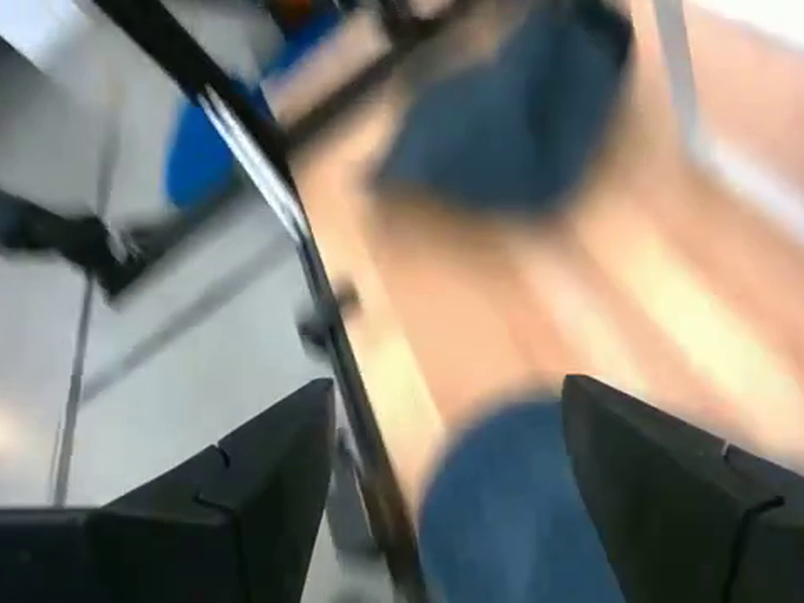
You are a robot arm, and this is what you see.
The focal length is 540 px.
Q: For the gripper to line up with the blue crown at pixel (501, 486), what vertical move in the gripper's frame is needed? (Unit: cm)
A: 13.5 cm down
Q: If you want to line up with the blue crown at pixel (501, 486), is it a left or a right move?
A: right
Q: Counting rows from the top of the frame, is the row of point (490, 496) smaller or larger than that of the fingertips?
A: larger
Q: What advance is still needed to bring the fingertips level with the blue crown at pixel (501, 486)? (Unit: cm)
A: 13.9 cm
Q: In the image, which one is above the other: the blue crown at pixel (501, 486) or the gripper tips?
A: the gripper tips
